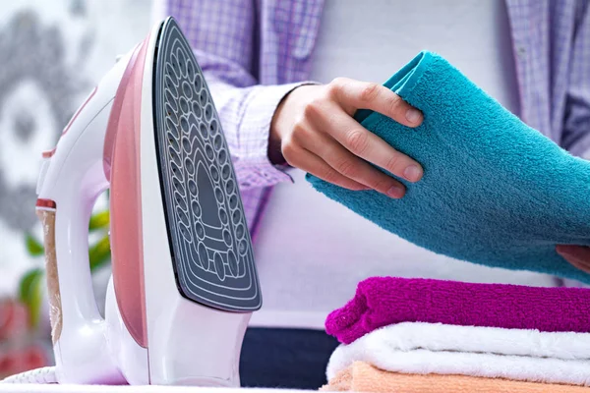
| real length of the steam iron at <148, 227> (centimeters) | 27.9 |
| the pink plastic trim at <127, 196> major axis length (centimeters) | 23.0 |
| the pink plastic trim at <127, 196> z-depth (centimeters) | 78.6 |
